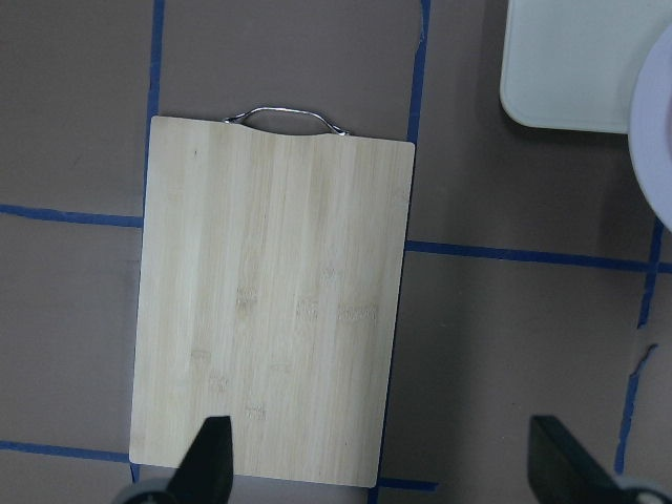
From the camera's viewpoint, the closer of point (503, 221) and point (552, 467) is point (552, 467).
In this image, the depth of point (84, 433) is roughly 48.4 centimeters.
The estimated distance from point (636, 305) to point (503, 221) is 15.1 centimeters.
